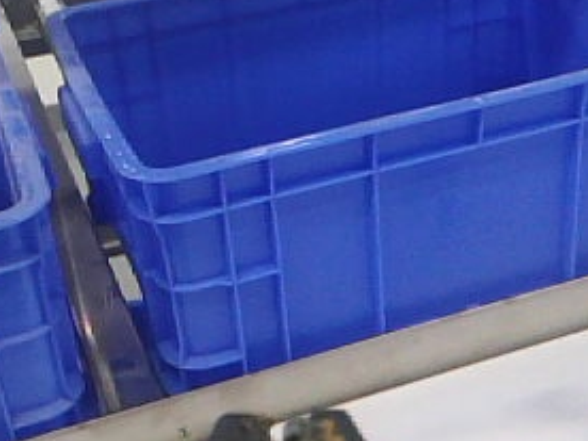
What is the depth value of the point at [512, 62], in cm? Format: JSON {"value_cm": 96.3}
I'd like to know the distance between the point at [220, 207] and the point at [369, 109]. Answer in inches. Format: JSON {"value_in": 14.9}
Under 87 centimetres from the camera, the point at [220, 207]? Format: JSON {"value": true}
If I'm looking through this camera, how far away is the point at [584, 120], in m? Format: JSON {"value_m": 0.649}
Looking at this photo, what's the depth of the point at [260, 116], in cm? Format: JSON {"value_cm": 90.2}
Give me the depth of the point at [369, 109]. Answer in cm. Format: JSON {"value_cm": 93.6}
